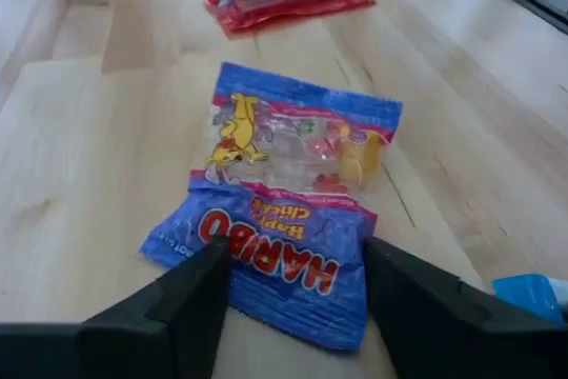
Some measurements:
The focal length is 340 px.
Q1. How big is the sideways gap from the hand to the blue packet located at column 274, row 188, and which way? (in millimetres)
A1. Left by 7 millimeters

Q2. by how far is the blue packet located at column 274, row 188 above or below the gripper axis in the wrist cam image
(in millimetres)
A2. Up by 17 millimeters

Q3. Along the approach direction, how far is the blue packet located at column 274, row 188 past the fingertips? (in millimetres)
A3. Approx. 13 millimeters

